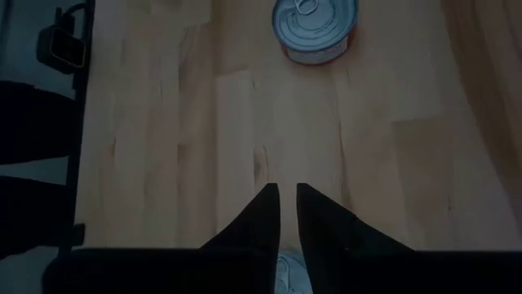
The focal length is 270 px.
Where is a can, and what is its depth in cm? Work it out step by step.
Position in the image: (314, 24)
Edges: (275, 32), (354, 32)
Size in the image = 354 − 275 = 79 px
Actual size ≈ 7.8 cm
Depth = focal length × actual size / size in the image = 270 × 7.8 / 79 = 26.7 cm
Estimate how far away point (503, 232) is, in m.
0.21
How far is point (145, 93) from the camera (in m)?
0.34
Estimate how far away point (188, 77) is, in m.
0.33
